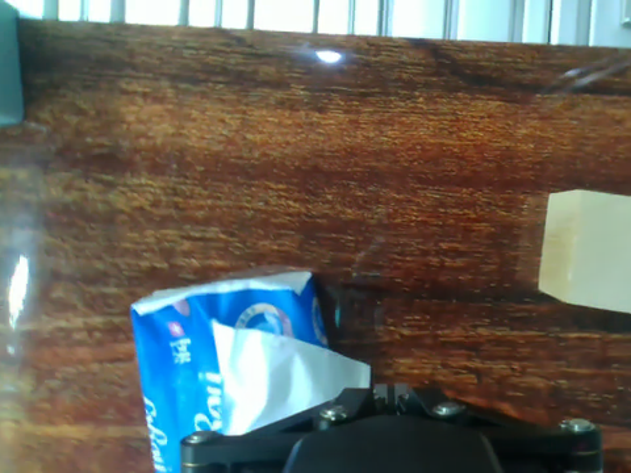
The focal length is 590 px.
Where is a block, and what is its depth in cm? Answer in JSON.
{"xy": [615, 235], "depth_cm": 30.4}
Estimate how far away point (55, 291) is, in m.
0.36
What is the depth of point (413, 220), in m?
0.36
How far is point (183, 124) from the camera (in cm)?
35.9
